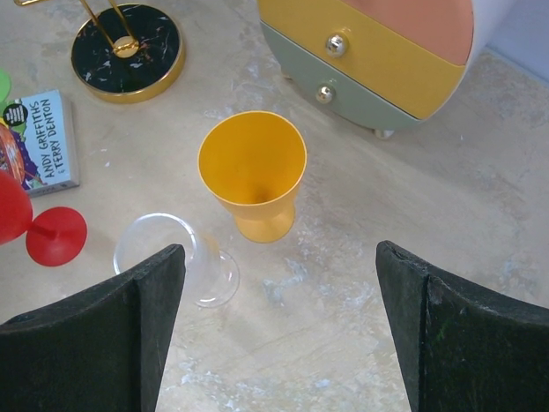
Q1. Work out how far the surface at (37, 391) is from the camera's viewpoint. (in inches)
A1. 2.5 inches

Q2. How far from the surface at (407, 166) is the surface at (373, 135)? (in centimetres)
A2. 6.0 centimetres

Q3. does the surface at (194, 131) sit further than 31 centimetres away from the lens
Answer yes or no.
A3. Yes

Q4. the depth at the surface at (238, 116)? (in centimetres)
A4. 28.3 centimetres

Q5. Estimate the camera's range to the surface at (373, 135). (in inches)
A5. 17.9 inches

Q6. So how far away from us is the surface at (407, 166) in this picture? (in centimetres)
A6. 44.2 centimetres

